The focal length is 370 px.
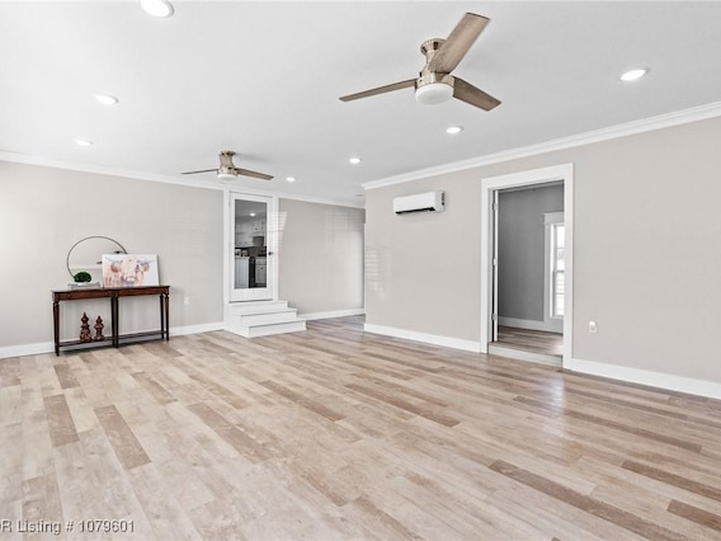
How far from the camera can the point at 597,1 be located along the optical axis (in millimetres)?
2025

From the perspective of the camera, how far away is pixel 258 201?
7.04m

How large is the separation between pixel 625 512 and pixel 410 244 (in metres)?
4.37

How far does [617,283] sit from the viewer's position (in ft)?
13.0

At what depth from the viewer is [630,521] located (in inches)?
69.8

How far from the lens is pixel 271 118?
11.6ft

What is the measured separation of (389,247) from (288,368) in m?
2.83

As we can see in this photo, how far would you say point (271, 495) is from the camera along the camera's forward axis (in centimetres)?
188

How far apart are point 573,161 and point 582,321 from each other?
178 centimetres

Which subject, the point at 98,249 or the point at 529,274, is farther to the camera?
the point at 529,274

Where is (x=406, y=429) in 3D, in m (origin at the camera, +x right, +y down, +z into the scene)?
(0.33, 1.14, 2.67)

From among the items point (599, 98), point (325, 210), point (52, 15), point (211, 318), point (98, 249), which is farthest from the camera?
point (325, 210)

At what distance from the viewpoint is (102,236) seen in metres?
5.24

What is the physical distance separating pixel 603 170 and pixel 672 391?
2.25m

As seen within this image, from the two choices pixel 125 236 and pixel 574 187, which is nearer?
pixel 574 187

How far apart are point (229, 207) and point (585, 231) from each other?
5.44m

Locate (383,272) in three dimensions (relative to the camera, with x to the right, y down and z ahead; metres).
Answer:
(0.38, 0.03, 6.27)

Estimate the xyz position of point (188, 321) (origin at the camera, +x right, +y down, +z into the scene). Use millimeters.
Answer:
(-2886, 860, 6088)

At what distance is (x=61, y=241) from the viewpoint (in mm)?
4906

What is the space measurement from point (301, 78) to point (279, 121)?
912 millimetres

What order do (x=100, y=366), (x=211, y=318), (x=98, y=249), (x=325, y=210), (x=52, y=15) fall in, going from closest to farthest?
(x=52, y=15) → (x=100, y=366) → (x=98, y=249) → (x=211, y=318) → (x=325, y=210)

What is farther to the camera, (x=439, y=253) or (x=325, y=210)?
(x=325, y=210)

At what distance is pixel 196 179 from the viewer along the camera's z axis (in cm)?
604
